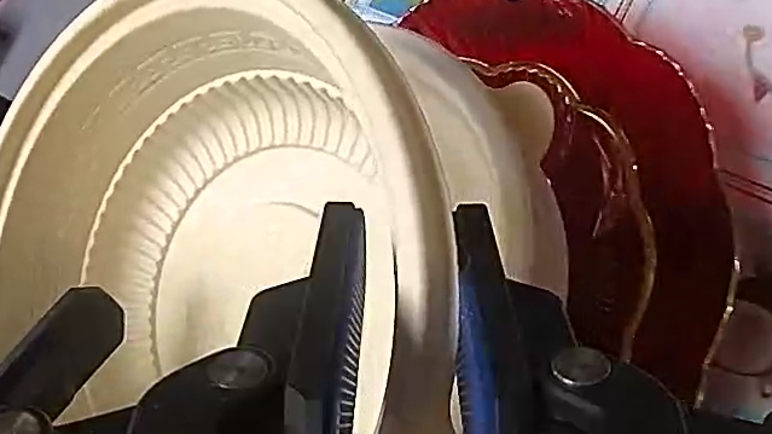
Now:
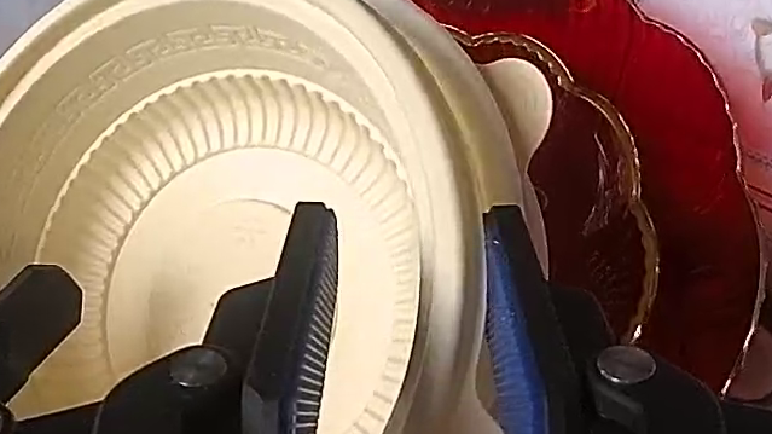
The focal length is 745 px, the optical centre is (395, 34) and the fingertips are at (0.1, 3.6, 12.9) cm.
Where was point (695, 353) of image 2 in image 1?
[690, 339]
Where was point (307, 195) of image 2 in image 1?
[335, 194]
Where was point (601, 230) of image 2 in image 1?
[608, 231]
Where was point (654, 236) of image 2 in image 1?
[652, 234]
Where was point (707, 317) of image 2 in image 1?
[700, 306]
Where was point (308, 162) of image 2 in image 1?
[331, 160]
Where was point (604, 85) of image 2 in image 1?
[604, 101]
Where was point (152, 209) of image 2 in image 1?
[190, 217]
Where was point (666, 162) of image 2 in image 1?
[658, 167]
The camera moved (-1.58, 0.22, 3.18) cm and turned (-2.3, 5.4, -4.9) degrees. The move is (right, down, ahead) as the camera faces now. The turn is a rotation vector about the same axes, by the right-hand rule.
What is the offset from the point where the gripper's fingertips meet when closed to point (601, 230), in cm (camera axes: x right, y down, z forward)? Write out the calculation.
Match in image 1: (608, 231)
Lens distortion: significant, but it mostly cancels in the depth
Without the rotation = (608, 231) rotated by (2.3, -5.4, 4.9) degrees = (517, 210)
Parallax in x = 517 − 601 = -84 px
Pixels from centre = 517 − 395 = 122 px
Depth = (focal length × move right − pixels from centre × move ahead) / parallax = (745 × (-1.58) − 122 × 3.18) / (-84) = (-1177.1 − 387.96) / (-84) = -1565.06 / (-84) = 18.6 cm
Right of the camera ≈ 5.4 cm
Down from the camera ≈ 5.2 cm
Offset = (right, down, depth) − fingertips = (5.4, 5.2, 18.6) − (0.1, 3.6, 12.9) = (5.3, 1.6, 5.7) cm
Between the fingers? no
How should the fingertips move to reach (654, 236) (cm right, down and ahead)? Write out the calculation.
Match in image 1: (652, 234)
Lens distortion: significant, but it mostly cancels in the depth
Without the rotation = (652, 234) rotated by (2.3, -5.4, 4.9) degrees = (558, 215)
Parallax in x = 558 − 654 = -96 px
Pixels from centre = 558 − 395 = 163 px
Depth = (focal length × move right − pixels from centre × move ahead) / parallax = (745 × (-1.58) − 163 × 3.18) / (-96) = (-1177.1 − 518.34) / (-96) = -1695.44 / (-96) = 17.7 cm
Right of the camera ≈ 6.6 cm
Down from the camera ≈ 5.1 cm
Offset = (right, down, depth) − fingertips = (6.6, 5.1, 17.7) − (0.1, 3.6, 12.9) = (6.5, 1.5, 4.8) cm
Between the fingers? no
